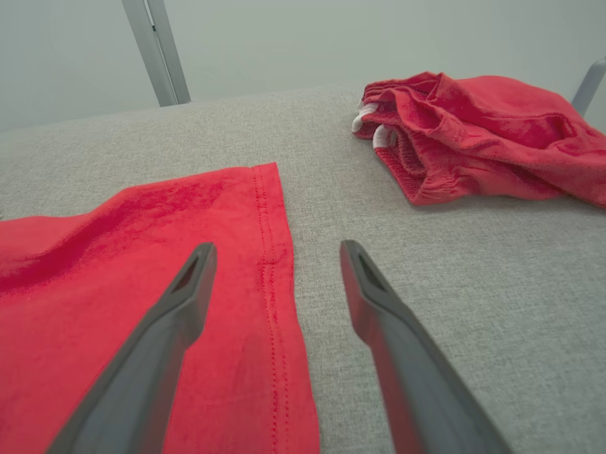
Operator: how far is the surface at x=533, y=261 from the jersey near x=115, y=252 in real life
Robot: The distance of the jersey near x=115, y=252 from the surface at x=533, y=261 is about 244 millimeters.
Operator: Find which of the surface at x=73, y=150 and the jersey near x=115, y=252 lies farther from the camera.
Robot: In this photo, of the surface at x=73, y=150 and the jersey near x=115, y=252, the more distant one is the surface at x=73, y=150.
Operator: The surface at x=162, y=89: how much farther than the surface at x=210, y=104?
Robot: The difference in camera distance, the surface at x=162, y=89 minus the surface at x=210, y=104, is 289 millimeters.
